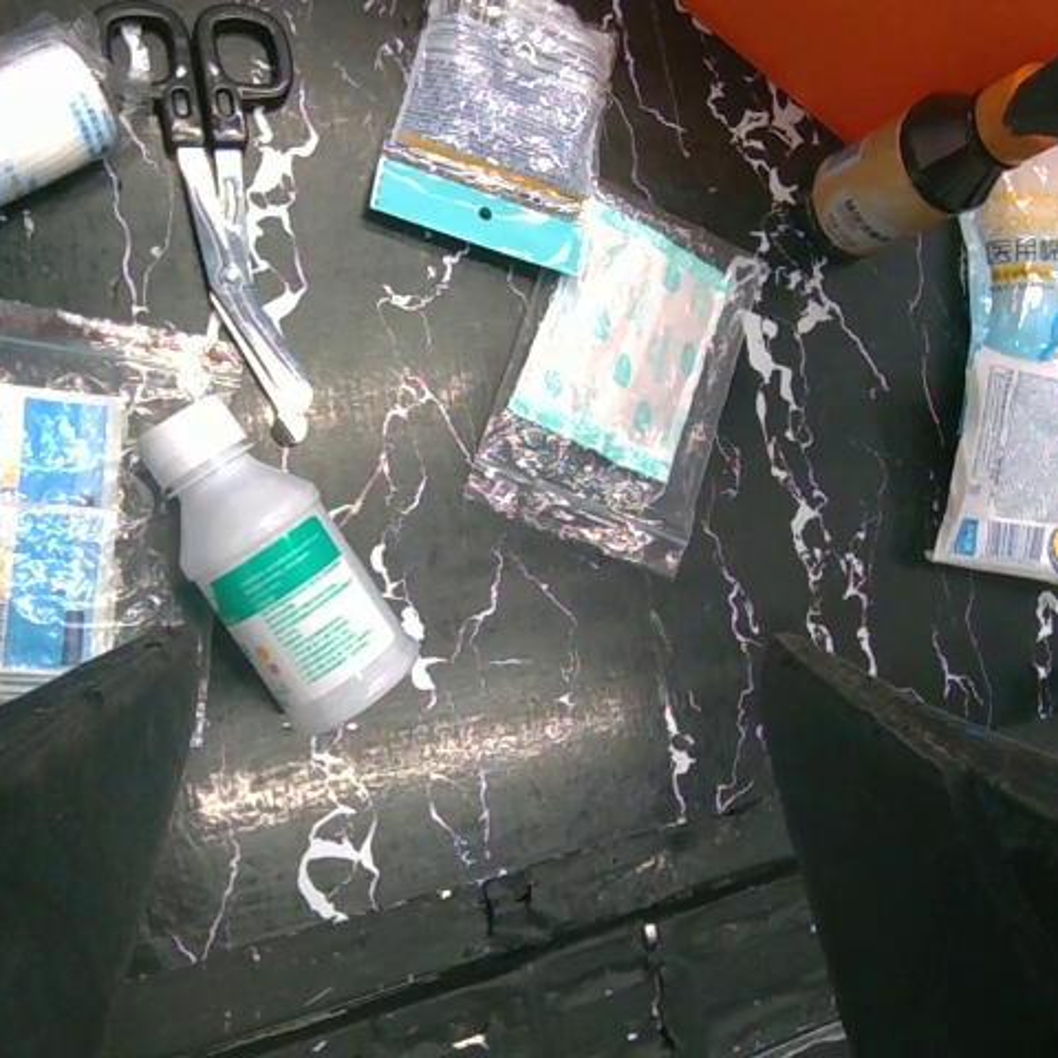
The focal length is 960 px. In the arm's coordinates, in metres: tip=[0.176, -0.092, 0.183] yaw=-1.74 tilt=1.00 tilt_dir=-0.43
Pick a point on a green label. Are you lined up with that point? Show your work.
Green label: pixel (303, 552)
Where the gripper would land if it went straight down: (304, 631)
Offset right in the image ≈ -0.001 m
Offset up in the image ≈ 0.022 m
Image right, in the arm's axes = (cos(yaw), sin(yaw)) = (cos(-1.74), sin(-1.74)) = (-0.168, -0.986)
Image up, in the arm's axes = (-sin(yaw), cos(yaw)) = (0.986, -0.168)
Move = offset right * image right + offset up * image up = -0.001 * (-0.168, -0.986) + 0.022 * (0.986, -0.168) = (0.022, -0.003) m
Goal = tip + move = (0.176, -0.092) + (0.022, -0.003) = (0.198, -0.095) m
Distance to move = sqrt(0.022^2 + (-0.003)^2) = 0.022 m
Lined up (within 0.02 m)? 0.022 >= 0.02, so no
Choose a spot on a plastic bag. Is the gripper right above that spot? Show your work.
Plastic bag: pixel (594, 446)
Where the gripper would land if it went straight down: (304, 631)
Offset right in the image ≈ 0.113 m
Offset up in the image ≈ 0.067 m
Image right, in the arm's axes = (cos(yaw), sin(yaw)) = (cos(-1.74), sin(-1.74)) = (-0.168, -0.986)
Image up, in the arm's axes = (-sin(yaw), cos(yaw)) = (0.986, -0.168)
Move = offset right * image right + offset up * image up = 0.113 * (-0.168, -0.986) + 0.067 * (0.986, -0.168) = (0.047, -0.123) m
Goal = tip + move = (0.176, -0.092) + (0.047, -0.123) = (0.223, -0.215) m
Distance to move = sqrt(0.047^2 + (-0.123)^2) = 0.132 m
Lined up (within 0.02 m)? 0.132 >= 0.02, so no
